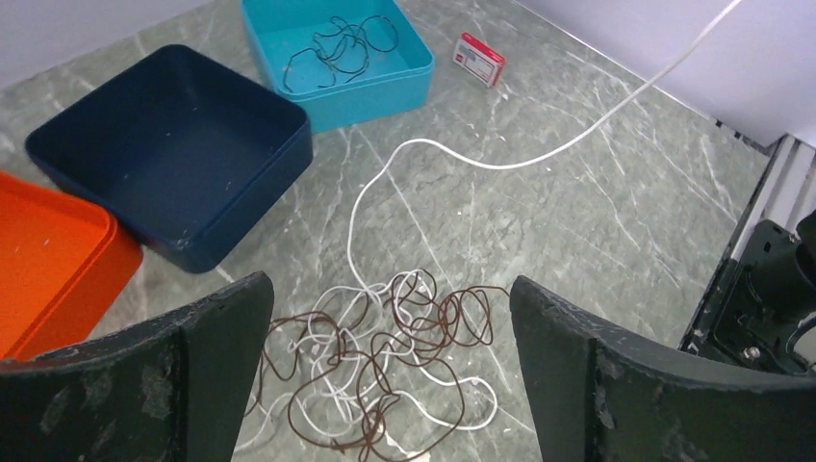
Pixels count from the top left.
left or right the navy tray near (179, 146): left
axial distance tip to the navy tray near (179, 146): 0.264 m
